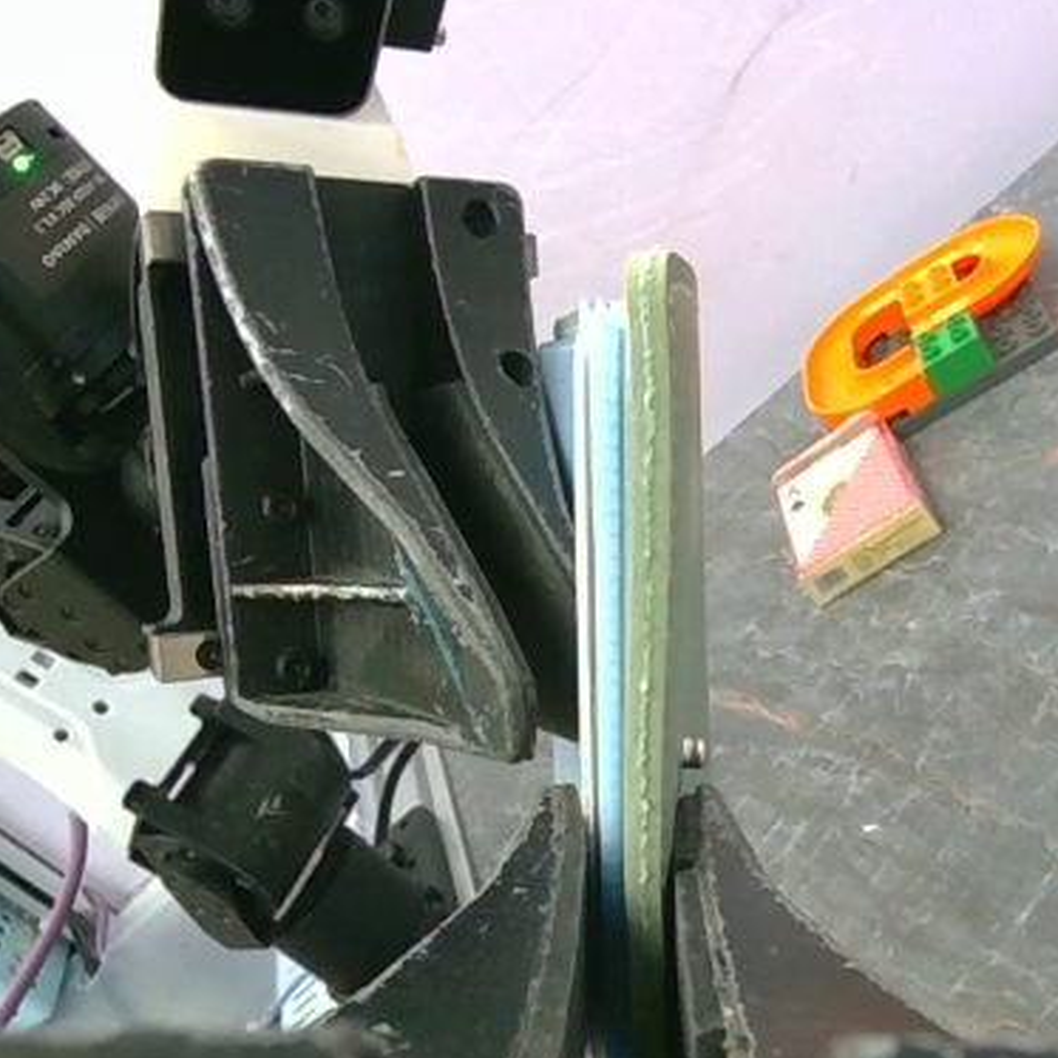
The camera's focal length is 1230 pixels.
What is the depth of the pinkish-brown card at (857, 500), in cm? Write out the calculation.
True span ≈ 6.7 cm
Endpoints: (787, 542), (911, 468)
Span in pixels = √((911 - 787)² + (542 - 468)²) = 144 px
Distance = focal length · true span / span in pixels = 1230 · 6.7 / 144 = 57.2 cm
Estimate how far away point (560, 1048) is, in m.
0.074
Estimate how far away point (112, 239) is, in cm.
28.4
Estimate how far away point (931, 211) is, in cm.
82.4
